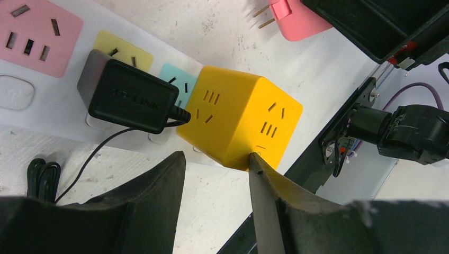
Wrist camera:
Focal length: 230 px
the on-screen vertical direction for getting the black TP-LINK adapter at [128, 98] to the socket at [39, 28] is up
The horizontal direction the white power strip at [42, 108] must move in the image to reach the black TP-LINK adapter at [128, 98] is right.
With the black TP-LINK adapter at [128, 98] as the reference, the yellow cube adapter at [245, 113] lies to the right in the picture.
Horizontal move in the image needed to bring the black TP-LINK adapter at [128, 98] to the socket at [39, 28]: left.
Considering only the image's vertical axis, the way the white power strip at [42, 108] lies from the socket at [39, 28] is down.
